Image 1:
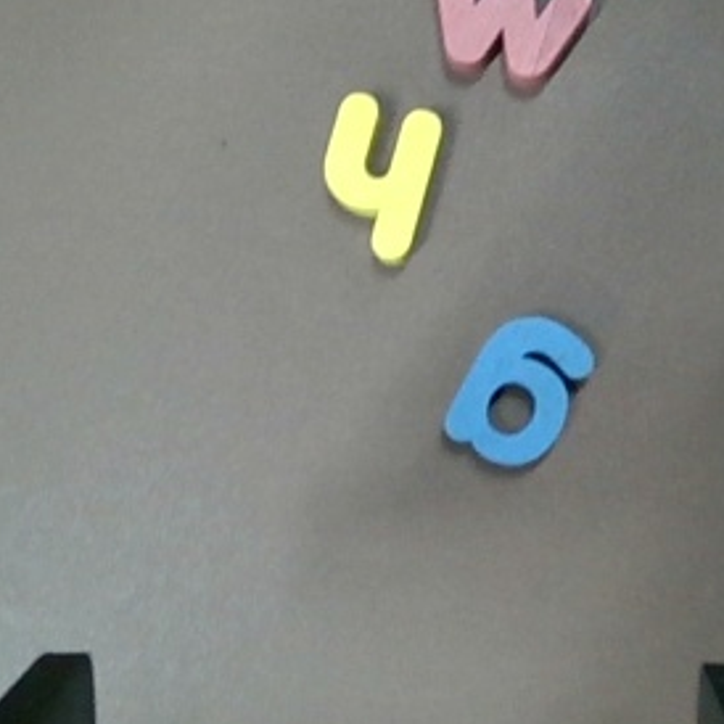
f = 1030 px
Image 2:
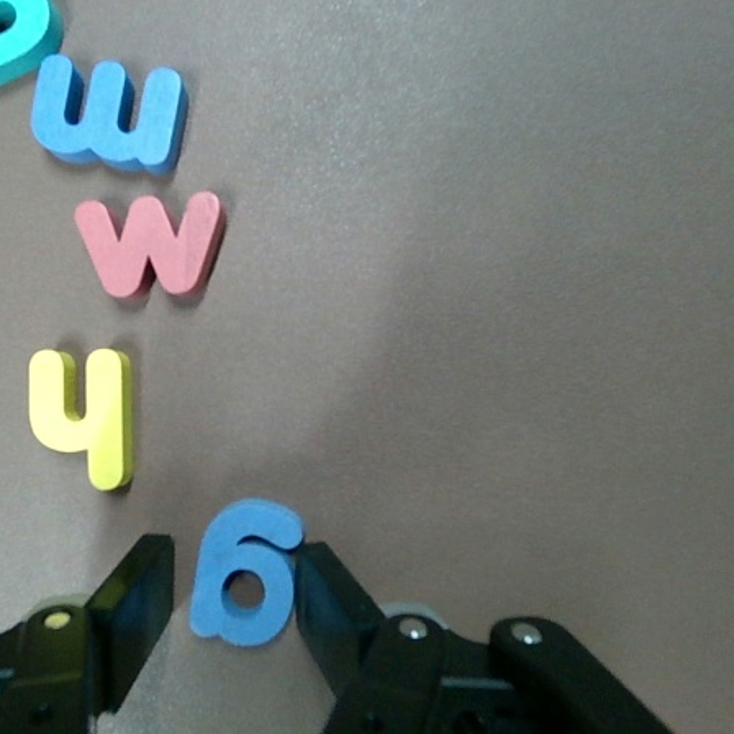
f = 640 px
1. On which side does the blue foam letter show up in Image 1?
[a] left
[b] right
[b] right
